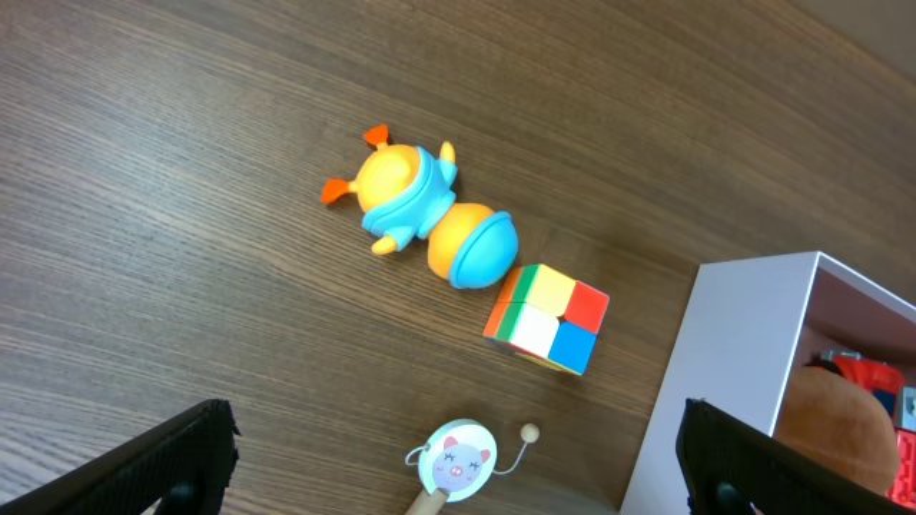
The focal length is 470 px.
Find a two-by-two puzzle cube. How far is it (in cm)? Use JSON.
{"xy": [548, 312], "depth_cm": 26.5}
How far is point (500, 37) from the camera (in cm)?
33.3
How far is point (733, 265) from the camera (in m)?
0.32
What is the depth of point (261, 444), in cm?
26.5
